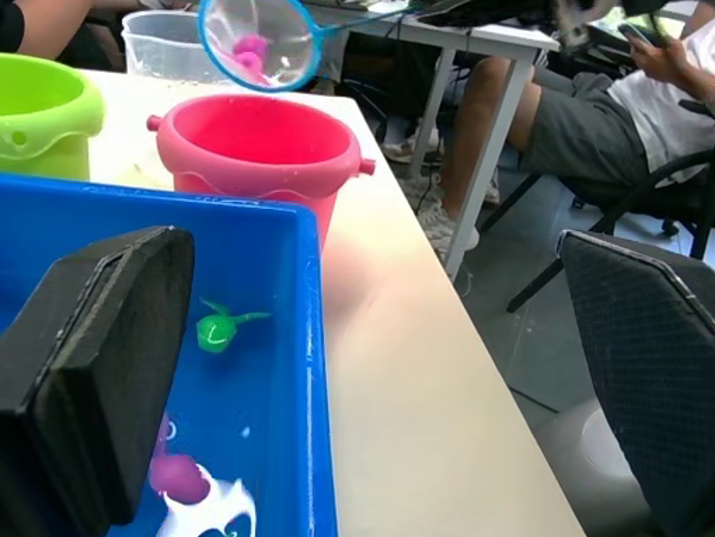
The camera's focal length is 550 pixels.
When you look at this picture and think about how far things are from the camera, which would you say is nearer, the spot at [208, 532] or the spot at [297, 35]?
the spot at [208, 532]

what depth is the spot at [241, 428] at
0.241 m

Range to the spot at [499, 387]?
0.320 m

